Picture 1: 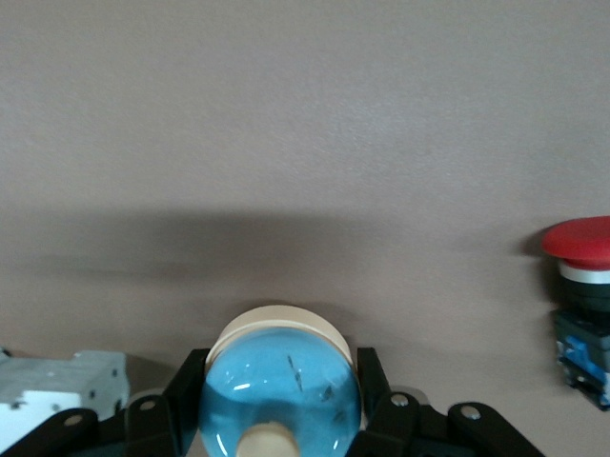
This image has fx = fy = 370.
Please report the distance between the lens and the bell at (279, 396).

Looks like 115 mm.

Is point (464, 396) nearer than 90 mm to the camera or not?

No.

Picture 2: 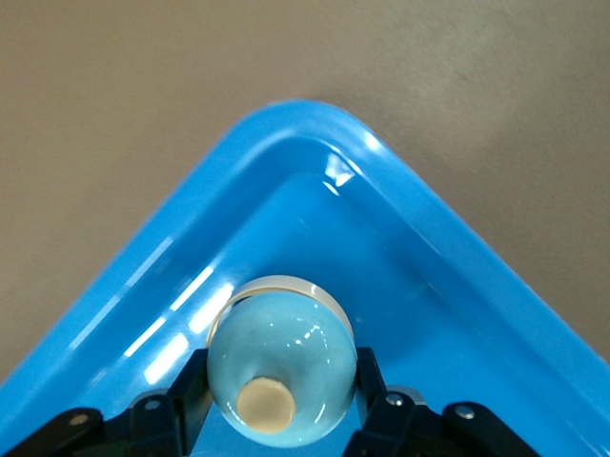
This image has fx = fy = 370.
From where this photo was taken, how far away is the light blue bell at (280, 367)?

Around 124 mm.

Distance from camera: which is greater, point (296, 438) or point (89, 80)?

That would be point (89, 80).

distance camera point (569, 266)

The depth is 157 mm.

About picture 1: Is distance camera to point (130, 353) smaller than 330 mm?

Yes.

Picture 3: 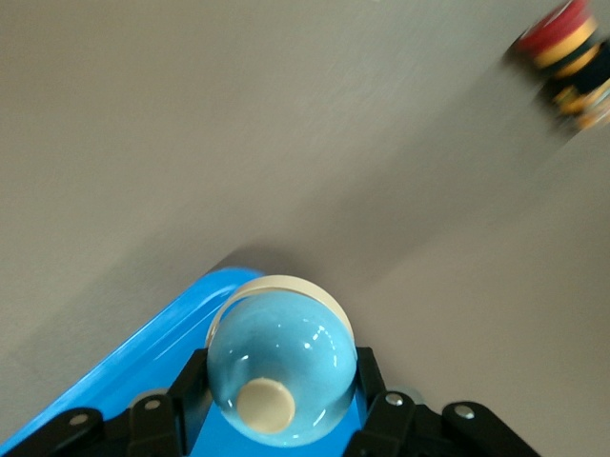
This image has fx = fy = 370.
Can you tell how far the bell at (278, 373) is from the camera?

Roughly 120 mm from the viewpoint.

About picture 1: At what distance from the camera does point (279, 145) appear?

It's roughly 158 mm from the lens.

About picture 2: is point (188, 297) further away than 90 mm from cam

Yes.

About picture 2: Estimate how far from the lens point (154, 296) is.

About 162 mm.

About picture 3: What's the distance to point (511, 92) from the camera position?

Point (511, 92) sits about 259 mm away.

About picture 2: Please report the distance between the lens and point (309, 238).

167 mm or so.

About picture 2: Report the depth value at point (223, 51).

That's 168 mm.

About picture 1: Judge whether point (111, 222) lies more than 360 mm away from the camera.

No.

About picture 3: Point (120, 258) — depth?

About 254 mm.

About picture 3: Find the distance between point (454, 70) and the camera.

Maybe 256 mm.

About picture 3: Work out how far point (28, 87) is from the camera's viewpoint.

Looks like 238 mm.

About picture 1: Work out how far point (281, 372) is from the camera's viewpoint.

Depth: 118 mm.

